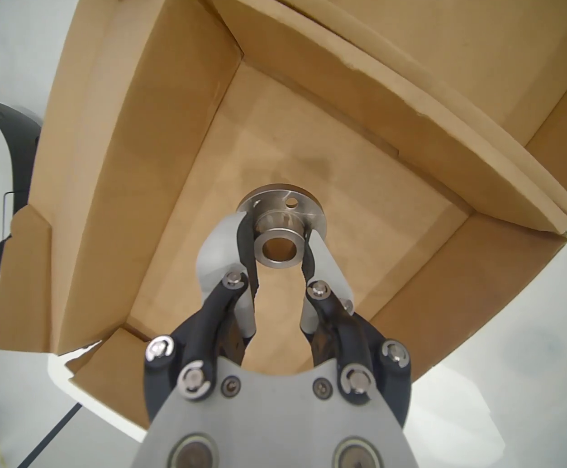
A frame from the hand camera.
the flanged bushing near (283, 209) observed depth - 12 centimeters
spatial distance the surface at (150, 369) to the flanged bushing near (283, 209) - 9 centimeters
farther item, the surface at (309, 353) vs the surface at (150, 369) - The surface at (309, 353)
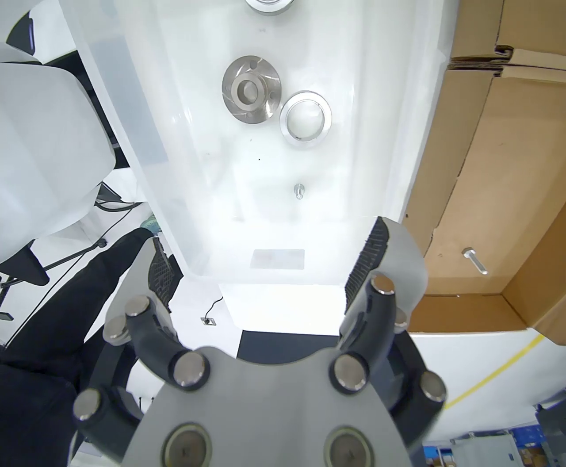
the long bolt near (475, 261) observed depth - 27 centimeters
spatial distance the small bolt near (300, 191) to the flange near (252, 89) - 11 centimeters
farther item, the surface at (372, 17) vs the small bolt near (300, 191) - The small bolt near (300, 191)
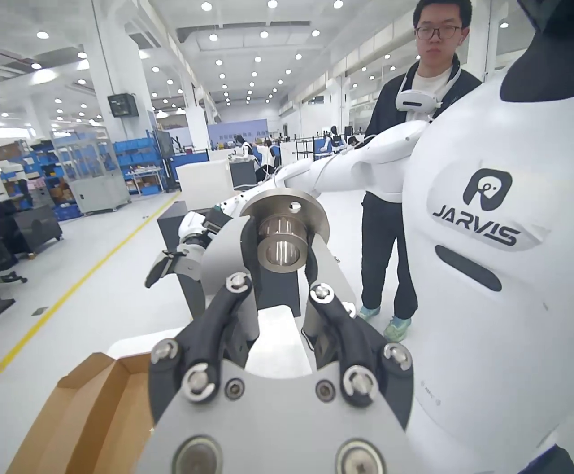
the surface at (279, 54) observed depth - 664 centimeters
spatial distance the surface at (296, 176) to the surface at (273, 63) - 832 centimeters
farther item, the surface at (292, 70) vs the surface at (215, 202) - The surface at (292, 70)
